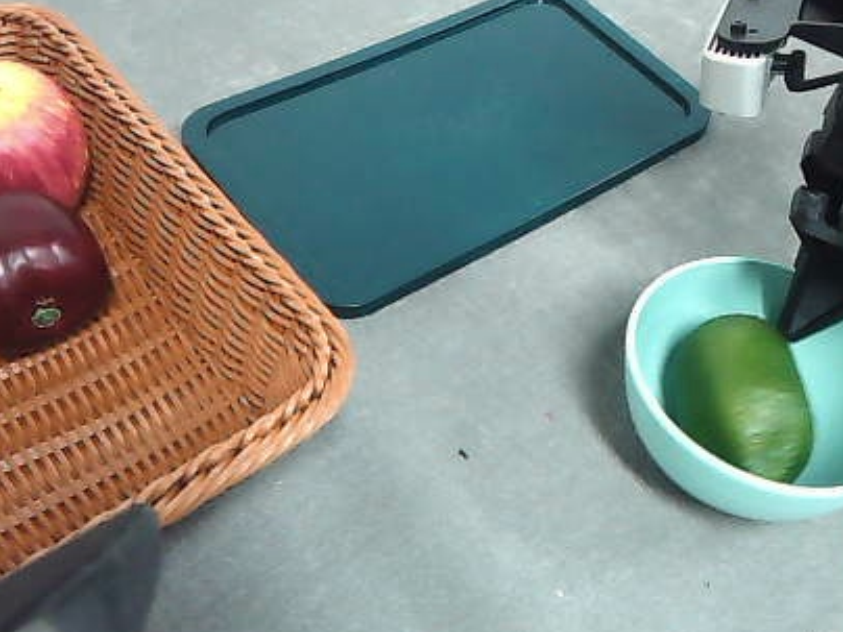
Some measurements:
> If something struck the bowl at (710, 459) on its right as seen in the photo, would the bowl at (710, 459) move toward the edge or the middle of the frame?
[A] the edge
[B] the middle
B
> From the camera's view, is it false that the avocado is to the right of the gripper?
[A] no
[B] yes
A
